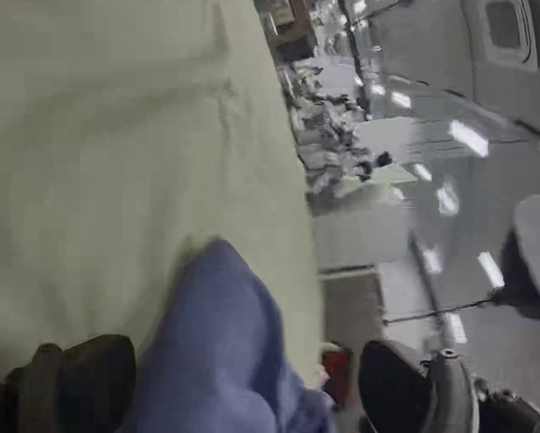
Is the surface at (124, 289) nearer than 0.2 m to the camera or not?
yep
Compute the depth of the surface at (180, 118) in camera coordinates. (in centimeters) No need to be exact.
18 cm
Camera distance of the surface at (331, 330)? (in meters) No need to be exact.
1.23 m
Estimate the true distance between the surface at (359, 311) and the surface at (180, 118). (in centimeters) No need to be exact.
139 cm
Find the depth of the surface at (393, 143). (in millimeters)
5534 mm
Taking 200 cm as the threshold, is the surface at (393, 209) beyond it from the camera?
yep
